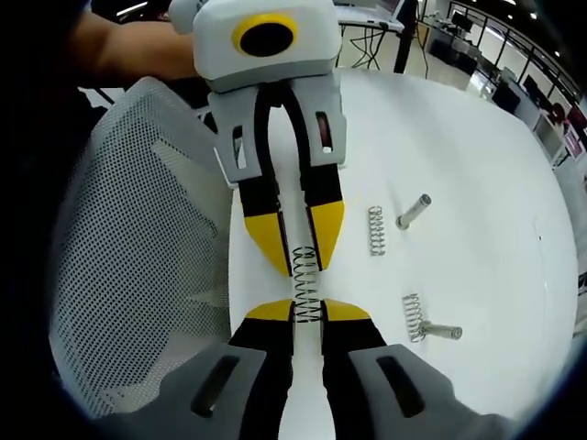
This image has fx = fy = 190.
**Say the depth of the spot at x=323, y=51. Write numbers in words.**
Three inches.

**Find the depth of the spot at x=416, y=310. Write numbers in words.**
Six inches.

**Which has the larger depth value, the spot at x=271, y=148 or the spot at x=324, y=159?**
The spot at x=271, y=148.

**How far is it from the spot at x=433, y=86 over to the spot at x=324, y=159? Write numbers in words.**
Twenty-one inches.

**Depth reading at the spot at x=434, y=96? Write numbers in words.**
Thirteen inches.

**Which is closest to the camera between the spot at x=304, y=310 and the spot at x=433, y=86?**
The spot at x=304, y=310.

